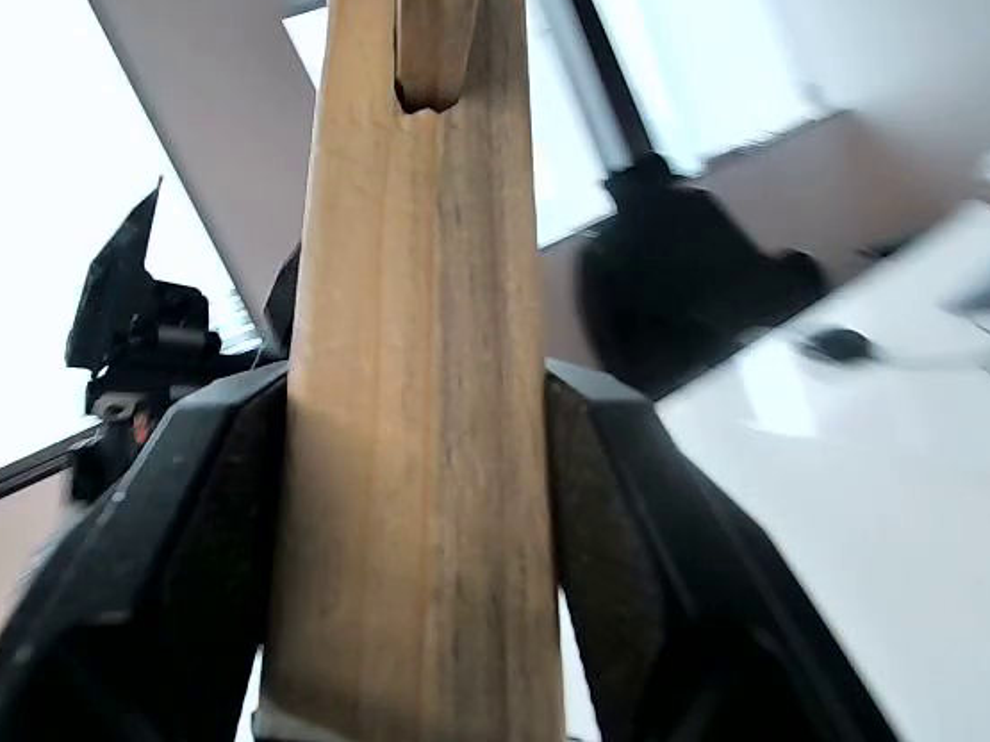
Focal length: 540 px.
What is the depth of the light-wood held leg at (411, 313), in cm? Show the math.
Actual size ≈ 3.9 cm
Opposite edges: (297, 313), (539, 313)
Apparent size = 539 - 297 = 242 px
Depth = focal length × actual size / apparent size = 540 × 3.9 / 242 = 8.7 cm
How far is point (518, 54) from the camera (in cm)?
9.9
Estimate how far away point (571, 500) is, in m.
0.074
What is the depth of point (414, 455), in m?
0.076
